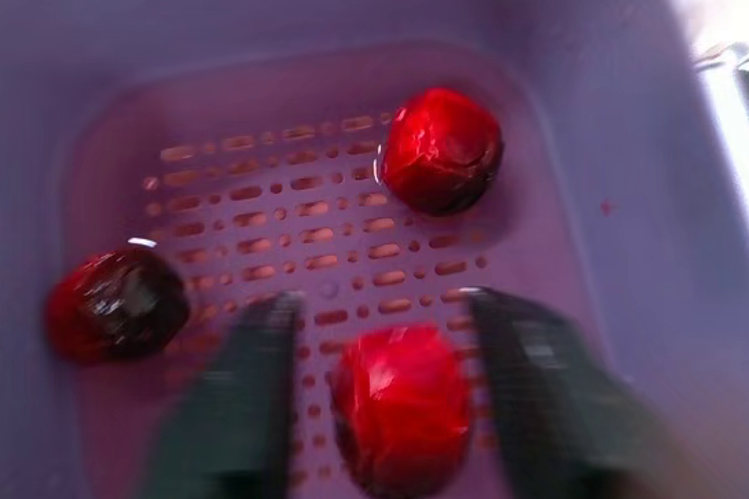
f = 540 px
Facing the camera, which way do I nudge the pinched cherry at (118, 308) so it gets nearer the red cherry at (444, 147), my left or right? left
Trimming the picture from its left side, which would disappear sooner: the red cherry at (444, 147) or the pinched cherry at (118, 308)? the pinched cherry
